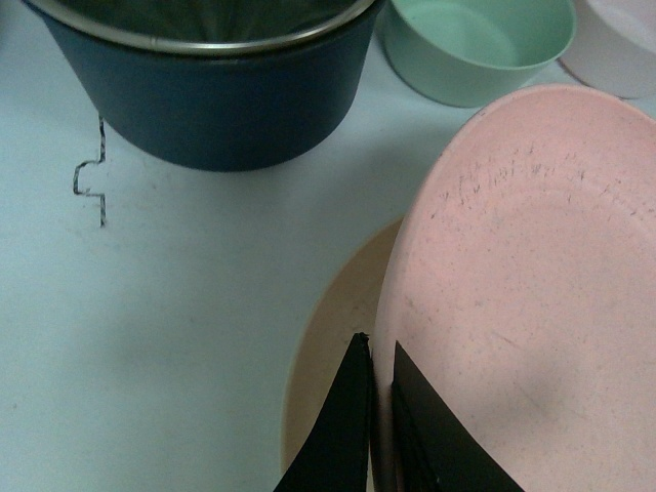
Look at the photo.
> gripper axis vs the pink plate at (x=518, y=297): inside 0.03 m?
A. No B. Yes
A
